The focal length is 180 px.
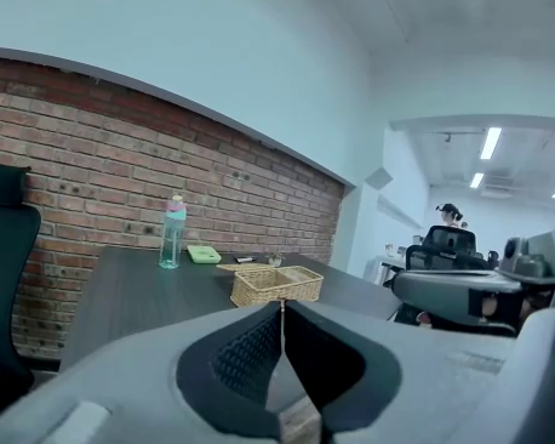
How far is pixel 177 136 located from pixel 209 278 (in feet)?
2.127

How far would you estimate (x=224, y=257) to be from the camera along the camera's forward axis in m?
0.929

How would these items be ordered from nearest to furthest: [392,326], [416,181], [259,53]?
[392,326]
[259,53]
[416,181]

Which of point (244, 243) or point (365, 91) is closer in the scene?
point (244, 243)

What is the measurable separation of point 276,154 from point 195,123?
526mm

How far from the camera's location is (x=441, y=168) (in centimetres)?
344.6

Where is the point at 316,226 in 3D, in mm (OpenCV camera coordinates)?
(329, 37, 1506)

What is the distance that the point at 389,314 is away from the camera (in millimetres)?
583

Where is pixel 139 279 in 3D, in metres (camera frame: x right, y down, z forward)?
(-0.431, 0.186, 0.493)

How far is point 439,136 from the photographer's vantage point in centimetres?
241.1

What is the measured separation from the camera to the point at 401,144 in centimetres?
231.1

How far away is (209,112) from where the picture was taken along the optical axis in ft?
2.369

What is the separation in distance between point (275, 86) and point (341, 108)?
68.1cm

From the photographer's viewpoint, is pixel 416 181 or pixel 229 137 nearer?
pixel 229 137

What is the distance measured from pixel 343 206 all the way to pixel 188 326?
5.740 feet

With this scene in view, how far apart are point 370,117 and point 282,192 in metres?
1.291

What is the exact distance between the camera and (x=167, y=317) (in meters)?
0.379

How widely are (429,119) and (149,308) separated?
216.9cm

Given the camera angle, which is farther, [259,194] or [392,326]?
[259,194]

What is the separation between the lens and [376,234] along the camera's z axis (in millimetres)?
2279

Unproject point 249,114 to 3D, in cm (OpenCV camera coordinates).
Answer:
(-14.4, -52.5, 80.8)

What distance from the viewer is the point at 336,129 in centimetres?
126.4

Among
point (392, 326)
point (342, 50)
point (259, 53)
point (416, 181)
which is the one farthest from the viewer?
point (416, 181)
